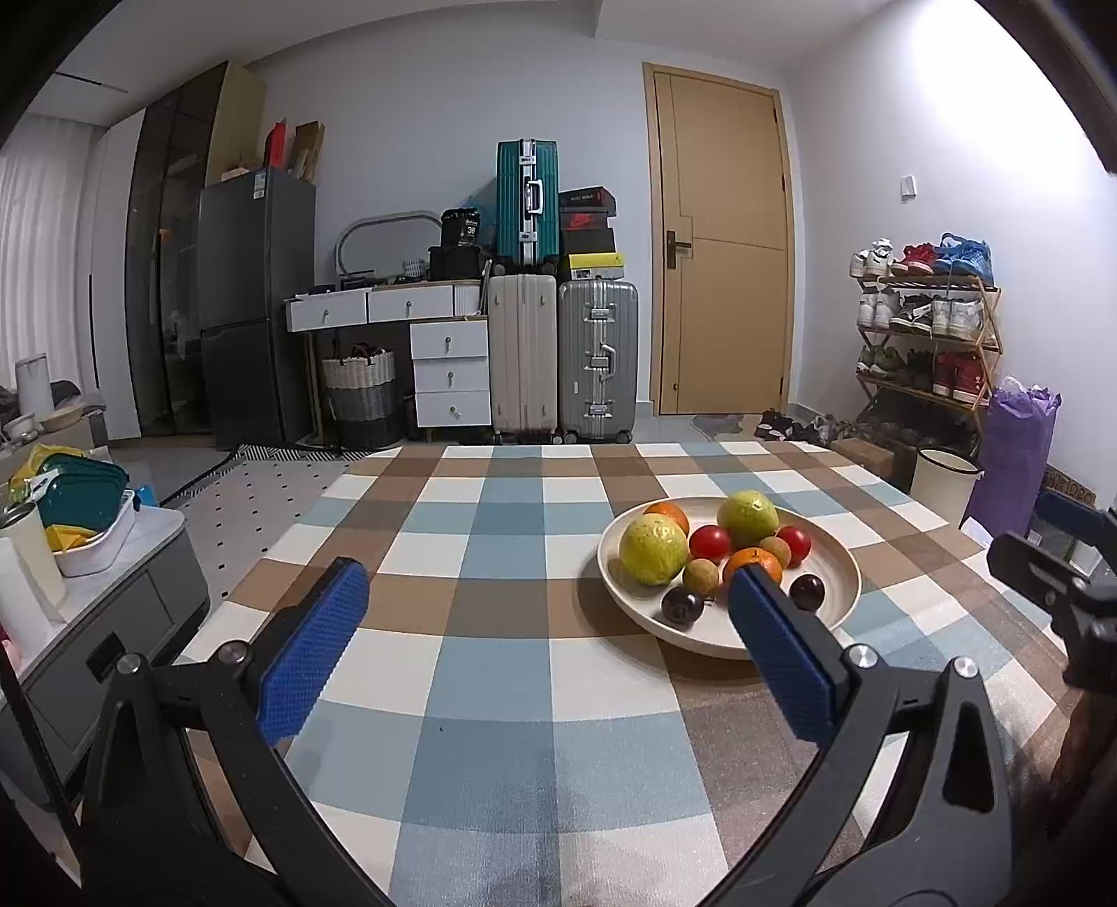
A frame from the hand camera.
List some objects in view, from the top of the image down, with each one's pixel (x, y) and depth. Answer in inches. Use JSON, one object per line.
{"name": "green suitcase", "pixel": [528, 231], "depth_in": 66.9}
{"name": "black refrigerator", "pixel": [255, 240], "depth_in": 60.8}
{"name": "gray suitcase", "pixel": [521, 310], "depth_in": 69.1}
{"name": "gray suitcase", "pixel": [598, 318], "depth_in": 69.0}
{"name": "green guava", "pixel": [749, 517], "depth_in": 11.8}
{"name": "red tomato", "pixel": [712, 543], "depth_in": 11.6}
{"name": "red tomato", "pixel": [799, 543], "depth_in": 11.1}
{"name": "green guava", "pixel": [653, 547], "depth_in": 10.4}
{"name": "orange tangerine", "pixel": [746, 556], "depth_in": 10.0}
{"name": "dark purple plum", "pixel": [807, 591], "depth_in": 9.1}
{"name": "dark purple plum", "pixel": [681, 607], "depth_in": 9.3}
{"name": "white plate", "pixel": [713, 634], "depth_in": 9.0}

